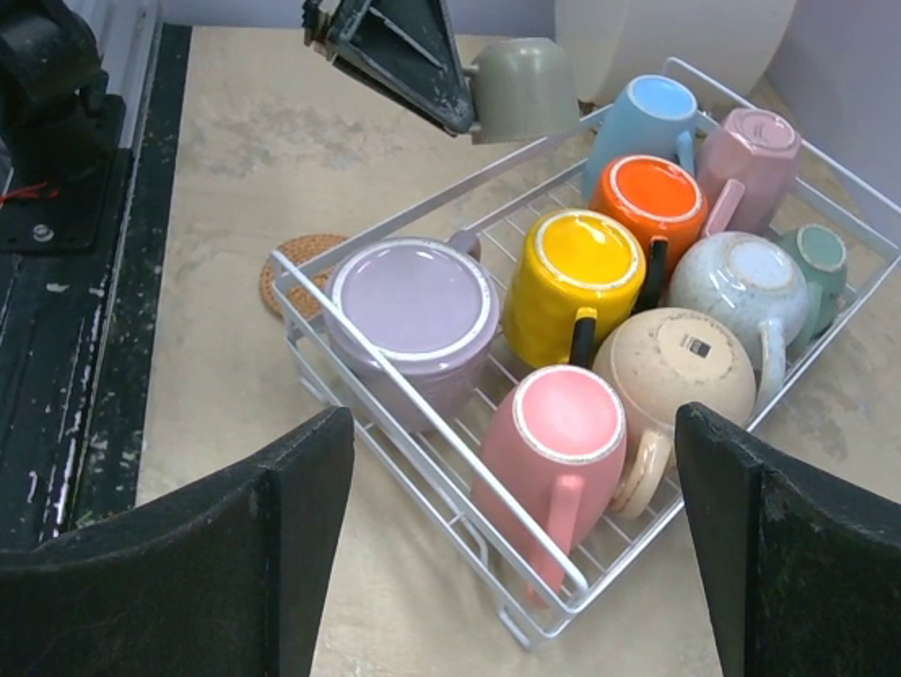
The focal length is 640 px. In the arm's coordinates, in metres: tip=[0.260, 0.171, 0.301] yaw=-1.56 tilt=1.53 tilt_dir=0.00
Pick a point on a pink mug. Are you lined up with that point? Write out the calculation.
Pink mug: pixel (557, 436)
Spot straight below the gripper: (442, 660)
Gap right in the image: about 0.042 m
Gap up in the image: about 0.075 m
Image right, in the arm's axes = (cos(yaw), sin(yaw)) = (cos(-1.56), sin(-1.56)) = (0.011, -1.000)
Image up, in the arm's axes = (-sin(yaw), cos(yaw)) = (1.000, 0.011)
Move = gap right * image right + gap up * image up = 0.042 * (0.011, -1.000) + 0.075 * (1.000, 0.011) = (0.075, -0.041) m
Goal = tip + move = (0.260, 0.171) + (0.075, -0.041) = (0.335, 0.130) m
Distance to move = sqrt(0.075^2 + (-0.041)^2) = 0.085 m
Lined up (within 0.02 m)? 0.085 >= 0.02, so no
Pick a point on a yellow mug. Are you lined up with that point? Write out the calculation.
Yellow mug: pixel (578, 282)
Spot straight below the gripper: (442, 660)
Gap right in the image: about 0.064 m
Gap up in the image: about 0.193 m
Image right, in the arm's axes = (cos(yaw), sin(yaw)) = (cos(-1.56), sin(-1.56)) = (0.011, -1.000)
Image up, in the arm's axes = (-sin(yaw), cos(yaw)) = (1.000, 0.011)
Move = gap right * image right + gap up * image up = 0.064 * (0.011, -1.000) + 0.193 * (1.000, 0.011) = (0.194, -0.062) m
Goal = tip + move = (0.260, 0.171) + (0.194, -0.062) = (0.454, 0.109) m
Distance to move = sqrt(0.194^2 + (-0.062)^2) = 0.204 m
Lined up (within 0.02 m)? 0.204 >= 0.02, so no
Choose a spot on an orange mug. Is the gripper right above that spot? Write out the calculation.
Orange mug: pixel (646, 192)
Spot straight below the gripper: (442, 660)
Gap right in the image: about 0.119 m
Gap up in the image: about 0.287 m
Image right, in the arm's axes = (cos(yaw), sin(yaw)) = (cos(-1.56), sin(-1.56)) = (0.011, -1.000)
Image up, in the arm's axes = (-sin(yaw), cos(yaw)) = (1.000, 0.011)
Move = gap right * image right + gap up * image up = 0.119 * (0.011, -1.000) + 0.287 * (1.000, 0.011) = (0.288, -0.116) m
Goal = tip + move = (0.260, 0.171) + (0.288, -0.116) = (0.548, 0.055) m
Distance to move = sqrt(0.288^2 + (-0.116)^2) = 0.310 m
Lined up (within 0.02 m)? 0.310 >= 0.02, so no
